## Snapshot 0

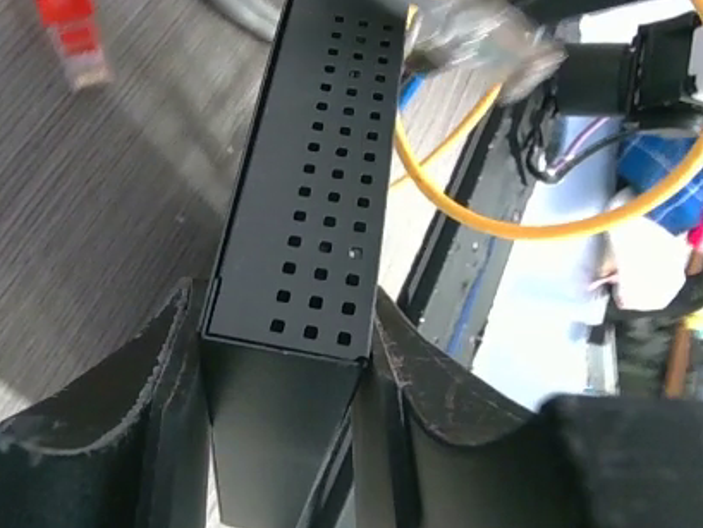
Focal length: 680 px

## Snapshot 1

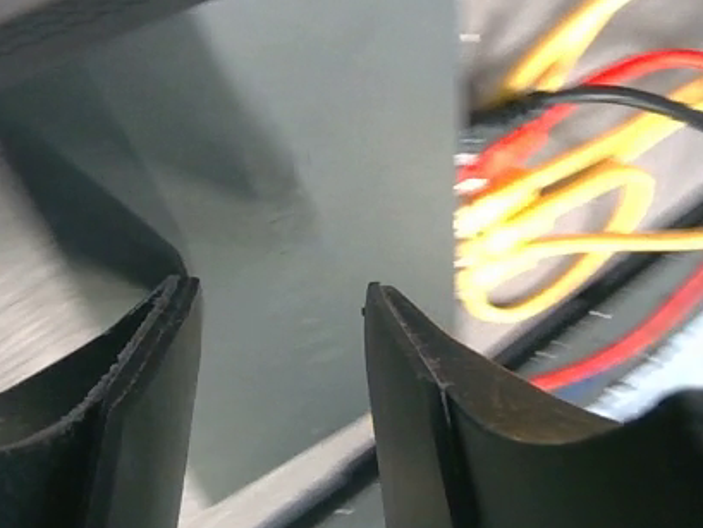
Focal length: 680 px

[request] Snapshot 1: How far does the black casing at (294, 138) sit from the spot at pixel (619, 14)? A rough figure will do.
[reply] Looks like 138 millimeters.
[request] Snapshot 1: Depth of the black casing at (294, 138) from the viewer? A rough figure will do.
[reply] It's about 144 millimeters away.
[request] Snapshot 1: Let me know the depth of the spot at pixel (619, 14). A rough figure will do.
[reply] Its depth is about 222 millimeters.
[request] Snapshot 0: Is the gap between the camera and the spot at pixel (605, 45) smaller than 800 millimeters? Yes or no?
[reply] Yes.
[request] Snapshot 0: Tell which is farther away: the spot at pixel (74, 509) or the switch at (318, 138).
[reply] Probably the switch at (318, 138).
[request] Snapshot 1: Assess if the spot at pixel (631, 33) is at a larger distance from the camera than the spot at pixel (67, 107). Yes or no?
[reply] Yes.
